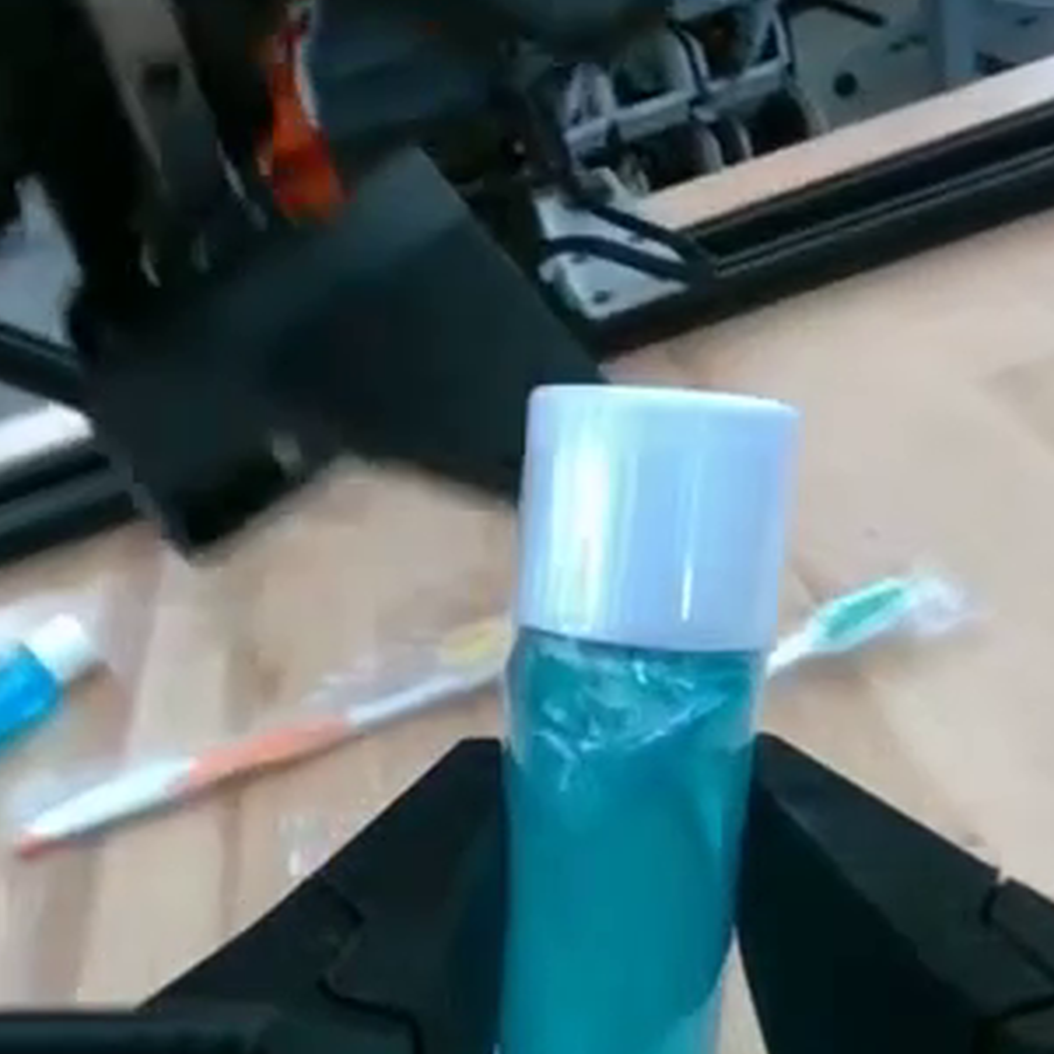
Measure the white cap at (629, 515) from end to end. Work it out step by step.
Actual size ≈ 2.2 cm
Endpoints: (519, 507), (785, 528)
Apparent size = √((785 − 519)² + (528 − 507)²) = 267 px
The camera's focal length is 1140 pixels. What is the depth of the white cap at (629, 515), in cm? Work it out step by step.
Distance = focal length × actual size / apparent size = 1140 × 2.2 / 267 = 9.4 cm
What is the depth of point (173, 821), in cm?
35.4
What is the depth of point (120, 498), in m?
0.52
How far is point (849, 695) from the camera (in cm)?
31.1
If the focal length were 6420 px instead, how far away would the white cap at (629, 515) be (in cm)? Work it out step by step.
Distance = focal length × actual size / apparent size = 6420 × 2.2 / 267 = 52.9 cm
